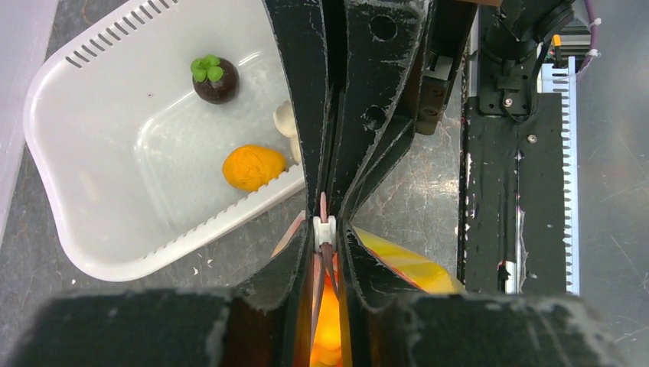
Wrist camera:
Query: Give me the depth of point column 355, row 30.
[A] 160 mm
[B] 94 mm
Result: B
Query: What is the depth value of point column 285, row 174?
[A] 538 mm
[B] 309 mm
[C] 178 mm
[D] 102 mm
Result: B
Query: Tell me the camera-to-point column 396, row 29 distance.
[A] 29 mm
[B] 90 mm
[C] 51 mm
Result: B
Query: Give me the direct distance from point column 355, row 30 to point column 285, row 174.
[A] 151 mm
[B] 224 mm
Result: B
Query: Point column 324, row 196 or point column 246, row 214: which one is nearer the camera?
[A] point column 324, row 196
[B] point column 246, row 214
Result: A
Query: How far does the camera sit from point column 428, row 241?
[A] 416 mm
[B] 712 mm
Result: A
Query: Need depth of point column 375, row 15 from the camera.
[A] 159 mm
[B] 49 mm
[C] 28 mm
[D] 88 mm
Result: D
